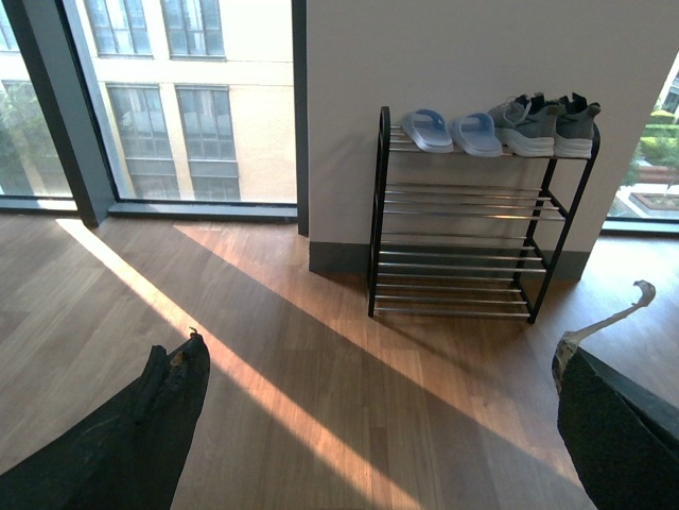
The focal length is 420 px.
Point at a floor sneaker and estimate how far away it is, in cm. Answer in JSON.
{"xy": [574, 135], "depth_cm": 88.3}
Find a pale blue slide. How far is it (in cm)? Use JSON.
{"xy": [422, 124], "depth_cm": 98.0}
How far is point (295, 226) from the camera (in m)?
1.620
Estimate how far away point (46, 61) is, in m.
1.347
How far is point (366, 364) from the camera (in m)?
1.025
